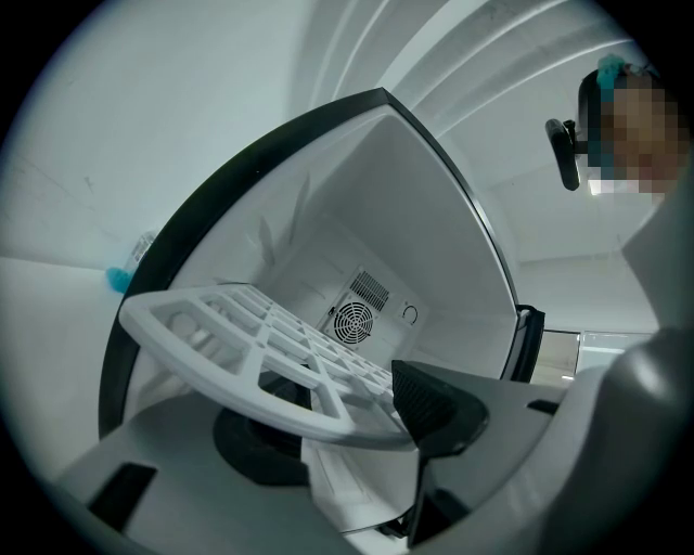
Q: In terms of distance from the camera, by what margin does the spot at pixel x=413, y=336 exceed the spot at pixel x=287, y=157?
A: 11.7 inches
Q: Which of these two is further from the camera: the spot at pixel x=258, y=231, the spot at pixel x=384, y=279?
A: The spot at pixel x=384, y=279
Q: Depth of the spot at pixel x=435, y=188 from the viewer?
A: 5.7 inches
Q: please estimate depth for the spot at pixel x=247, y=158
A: 2.4 inches
